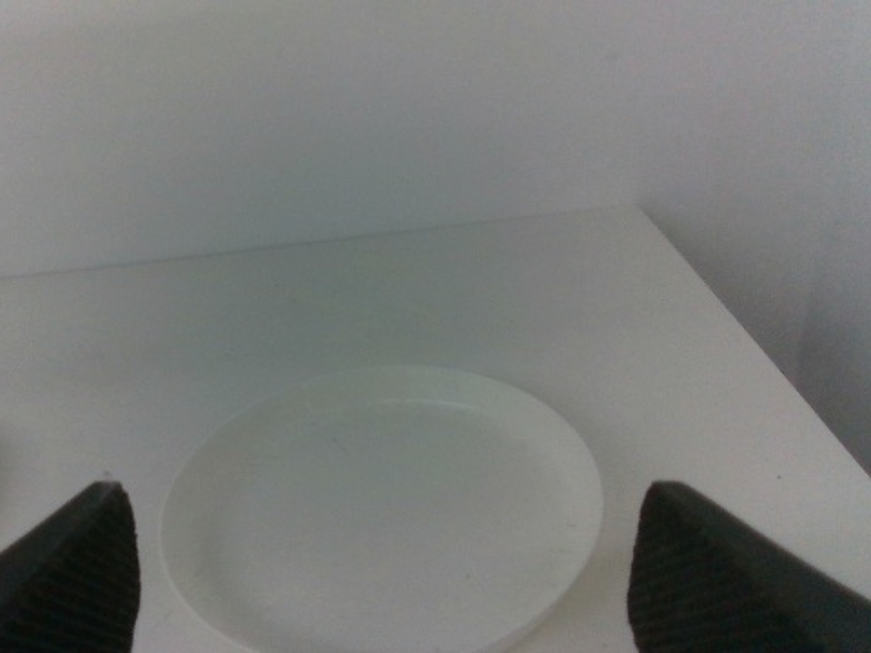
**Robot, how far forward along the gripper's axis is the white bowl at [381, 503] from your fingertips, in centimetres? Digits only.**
21.5

